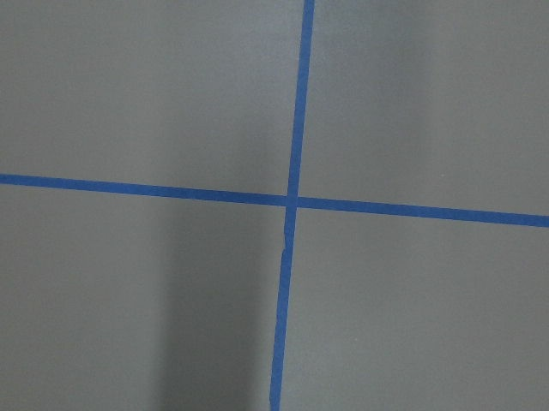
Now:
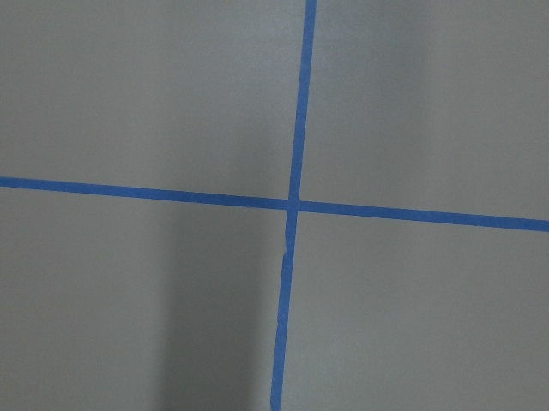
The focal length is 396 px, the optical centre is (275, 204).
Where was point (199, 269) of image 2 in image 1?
[198, 265]
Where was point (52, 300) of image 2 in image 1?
[51, 297]
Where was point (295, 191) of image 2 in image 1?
[294, 187]
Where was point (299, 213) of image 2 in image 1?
[298, 209]
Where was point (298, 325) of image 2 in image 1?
[297, 322]
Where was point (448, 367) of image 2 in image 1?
[448, 364]
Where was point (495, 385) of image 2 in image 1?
[495, 382]
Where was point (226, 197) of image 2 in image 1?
[225, 193]
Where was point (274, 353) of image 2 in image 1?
[274, 349]
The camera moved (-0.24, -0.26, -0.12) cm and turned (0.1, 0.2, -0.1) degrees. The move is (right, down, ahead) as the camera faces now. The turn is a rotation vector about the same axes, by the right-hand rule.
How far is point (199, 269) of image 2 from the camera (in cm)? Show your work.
Same point in image 1: (198, 265)
Lens distortion: small
With the camera's turn undone = (198, 265) rotated by (-0.1, -0.2, 0.1) degrees = (196, 266)
Disparity in x = 196 - 199 = -3 px, too small to triangulate
Estimated depth ~ 37.0 cm
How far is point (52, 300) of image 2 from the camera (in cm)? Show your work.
Same point in image 1: (51, 297)
Lens distortion: small
With the camera's turn undone = (51, 297) rotated by (-0.1, -0.2, 0.1) degrees = (49, 298)
Disparity in x = 49 - 52 = -3 px, too small to triangulate
Estimated depth ~ 37.7 cm
